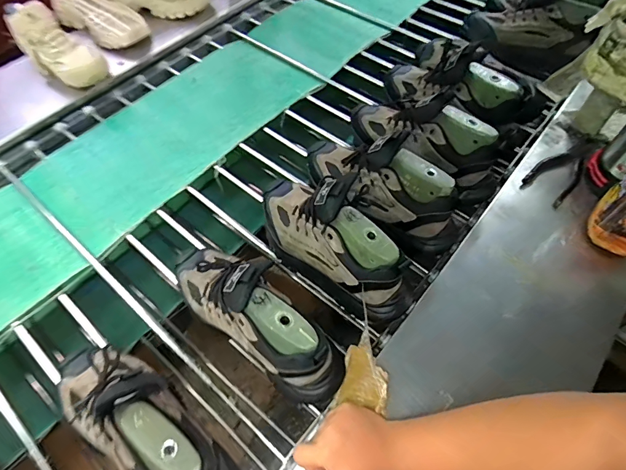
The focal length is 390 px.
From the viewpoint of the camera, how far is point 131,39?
970mm

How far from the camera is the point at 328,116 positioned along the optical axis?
89.5 cm

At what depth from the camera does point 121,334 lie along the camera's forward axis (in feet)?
2.975

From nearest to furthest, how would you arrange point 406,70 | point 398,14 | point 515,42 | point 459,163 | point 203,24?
point 459,163 < point 406,70 < point 515,42 < point 203,24 < point 398,14

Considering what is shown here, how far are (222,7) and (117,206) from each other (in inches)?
27.65

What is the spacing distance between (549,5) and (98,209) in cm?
108.3

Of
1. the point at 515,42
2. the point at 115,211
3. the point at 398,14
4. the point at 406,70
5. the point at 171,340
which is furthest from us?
the point at 398,14

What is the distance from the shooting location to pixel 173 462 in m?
0.382

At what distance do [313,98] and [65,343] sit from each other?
84.3 centimetres

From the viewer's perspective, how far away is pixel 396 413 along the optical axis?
1.640 feet

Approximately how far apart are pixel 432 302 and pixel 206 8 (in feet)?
3.268

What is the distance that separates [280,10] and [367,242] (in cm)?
95.1

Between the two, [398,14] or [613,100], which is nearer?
[613,100]

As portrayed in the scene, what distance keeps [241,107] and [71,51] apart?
38.3 centimetres

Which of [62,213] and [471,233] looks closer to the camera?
[471,233]

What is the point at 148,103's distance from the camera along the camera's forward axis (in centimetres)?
91.5

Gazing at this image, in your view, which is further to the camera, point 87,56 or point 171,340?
point 87,56

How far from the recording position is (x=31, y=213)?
0.740 metres

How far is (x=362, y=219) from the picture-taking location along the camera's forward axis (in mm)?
536

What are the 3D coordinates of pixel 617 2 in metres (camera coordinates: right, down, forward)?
(0.491, -0.375, 0.628)

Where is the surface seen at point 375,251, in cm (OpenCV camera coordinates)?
(8.2, 2.1, 51.0)

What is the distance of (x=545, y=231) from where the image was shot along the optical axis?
2.148 ft

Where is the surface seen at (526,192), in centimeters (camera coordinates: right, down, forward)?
(38.2, -7.6, 69.5)
